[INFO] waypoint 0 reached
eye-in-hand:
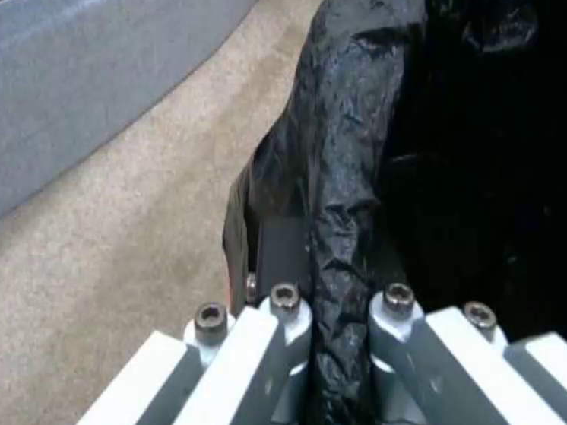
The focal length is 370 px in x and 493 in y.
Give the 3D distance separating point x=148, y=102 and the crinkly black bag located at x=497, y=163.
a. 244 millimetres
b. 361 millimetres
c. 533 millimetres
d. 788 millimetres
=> c
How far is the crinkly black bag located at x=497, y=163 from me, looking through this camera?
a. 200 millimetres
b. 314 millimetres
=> a
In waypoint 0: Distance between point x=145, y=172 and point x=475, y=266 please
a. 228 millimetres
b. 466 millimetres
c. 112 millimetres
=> b
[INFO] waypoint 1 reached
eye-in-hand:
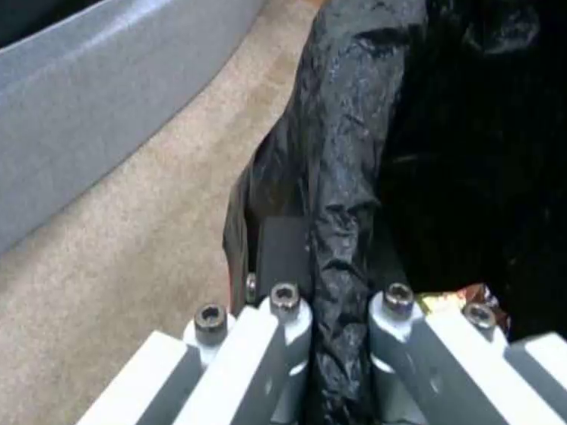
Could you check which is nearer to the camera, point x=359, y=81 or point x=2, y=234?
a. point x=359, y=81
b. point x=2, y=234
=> a
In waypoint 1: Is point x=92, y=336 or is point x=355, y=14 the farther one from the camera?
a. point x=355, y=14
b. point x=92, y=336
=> b
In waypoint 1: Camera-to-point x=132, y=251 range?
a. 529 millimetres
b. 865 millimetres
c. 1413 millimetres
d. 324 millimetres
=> a
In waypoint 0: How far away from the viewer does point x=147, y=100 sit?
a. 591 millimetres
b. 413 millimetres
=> a
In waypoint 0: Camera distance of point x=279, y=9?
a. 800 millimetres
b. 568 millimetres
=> a
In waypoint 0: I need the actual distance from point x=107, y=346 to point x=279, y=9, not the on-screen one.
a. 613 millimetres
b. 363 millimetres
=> a
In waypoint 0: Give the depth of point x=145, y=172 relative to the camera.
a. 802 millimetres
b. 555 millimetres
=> b
